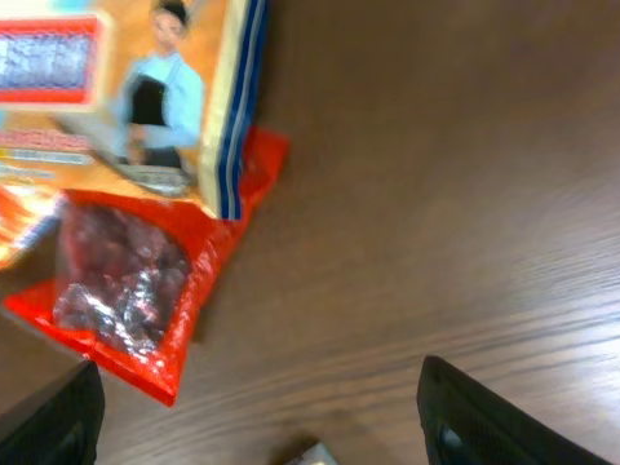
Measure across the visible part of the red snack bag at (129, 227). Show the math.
True size ≈ 9.2 cm
Endpoints: (69, 200), (220, 269)
Apparent size = √((220 - 69)² + (269 - 200)²) = 166 px
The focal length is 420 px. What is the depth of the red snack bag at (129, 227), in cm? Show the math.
Depth = focal length × true size / apparent size = 420 × 9.2 / 166 = 23.3 cm
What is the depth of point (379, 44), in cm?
22.8
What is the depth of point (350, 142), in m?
0.236
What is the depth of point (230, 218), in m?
0.224
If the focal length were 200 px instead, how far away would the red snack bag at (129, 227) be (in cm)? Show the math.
Depth = focal length × true size / apparent size = 200 × 9.2 / 166 = 11.1 cm
